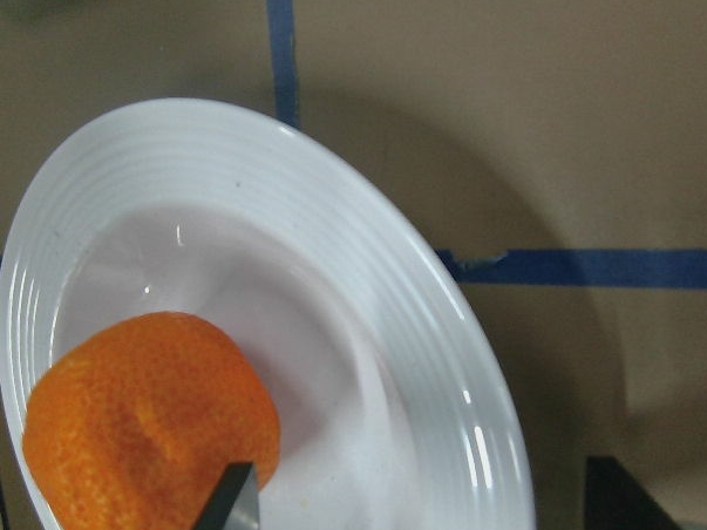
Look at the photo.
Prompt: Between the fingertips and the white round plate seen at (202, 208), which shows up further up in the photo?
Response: the white round plate seen at (202, 208)

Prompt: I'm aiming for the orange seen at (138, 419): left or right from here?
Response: left

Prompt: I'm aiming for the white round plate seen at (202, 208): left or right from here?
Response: left

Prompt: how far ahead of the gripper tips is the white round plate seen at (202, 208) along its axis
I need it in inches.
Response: 0.5 in

